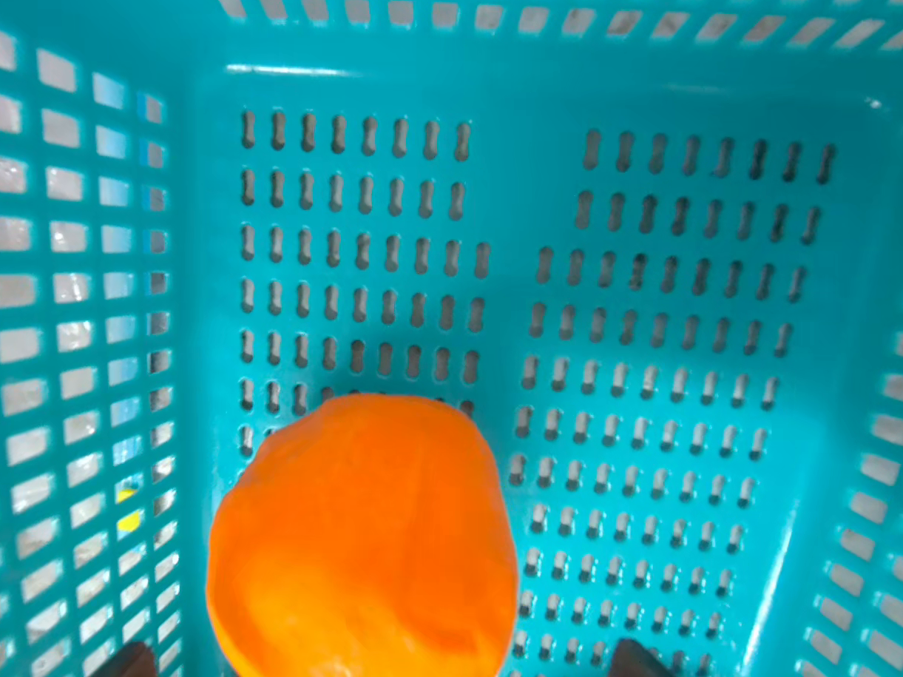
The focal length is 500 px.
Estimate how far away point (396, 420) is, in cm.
11.8
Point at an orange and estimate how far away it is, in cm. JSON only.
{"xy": [360, 592], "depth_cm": 9.6}
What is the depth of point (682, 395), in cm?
15.4
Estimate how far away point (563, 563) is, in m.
0.171
